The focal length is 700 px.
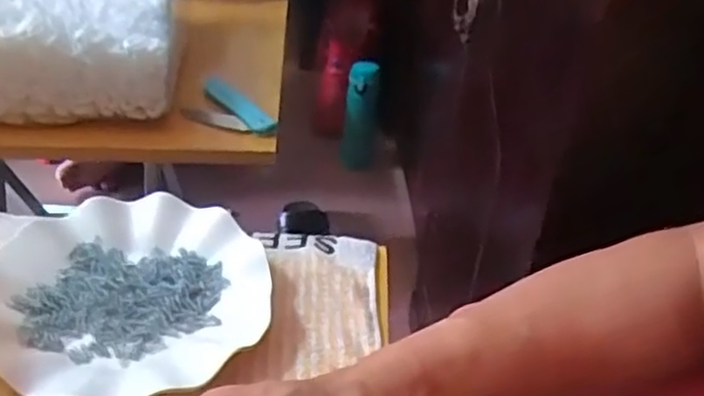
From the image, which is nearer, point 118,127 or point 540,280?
point 540,280

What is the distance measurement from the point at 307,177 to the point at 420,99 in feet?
0.990

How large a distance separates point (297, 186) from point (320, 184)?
0.167 ft

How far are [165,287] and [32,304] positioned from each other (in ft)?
0.277

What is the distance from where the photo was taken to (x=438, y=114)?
1258 millimetres

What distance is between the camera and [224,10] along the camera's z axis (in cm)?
85.1

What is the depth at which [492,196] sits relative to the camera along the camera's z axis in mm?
1218

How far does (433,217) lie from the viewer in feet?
4.010

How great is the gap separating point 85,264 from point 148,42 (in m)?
0.220

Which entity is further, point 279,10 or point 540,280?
point 279,10

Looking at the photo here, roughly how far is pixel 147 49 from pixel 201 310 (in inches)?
10.29

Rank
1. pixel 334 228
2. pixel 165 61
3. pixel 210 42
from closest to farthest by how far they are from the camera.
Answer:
pixel 165 61 < pixel 210 42 < pixel 334 228

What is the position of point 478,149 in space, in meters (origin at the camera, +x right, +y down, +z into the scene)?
(0.202, -0.074, 1.206)

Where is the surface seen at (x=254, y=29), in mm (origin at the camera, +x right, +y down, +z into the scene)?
(-119, -196, 843)

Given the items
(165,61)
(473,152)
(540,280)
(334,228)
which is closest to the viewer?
(540,280)

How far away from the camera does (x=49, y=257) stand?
0.451 meters

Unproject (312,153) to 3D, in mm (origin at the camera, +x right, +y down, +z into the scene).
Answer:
(-99, -98, 1631)

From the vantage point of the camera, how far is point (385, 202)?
147.3 cm

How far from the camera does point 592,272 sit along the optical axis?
40.2cm

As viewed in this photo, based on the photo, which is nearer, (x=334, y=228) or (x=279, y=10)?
(x=279, y=10)

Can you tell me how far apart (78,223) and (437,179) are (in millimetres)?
822

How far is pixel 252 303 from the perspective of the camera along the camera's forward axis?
43.0 cm

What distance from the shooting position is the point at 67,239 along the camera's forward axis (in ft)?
1.525
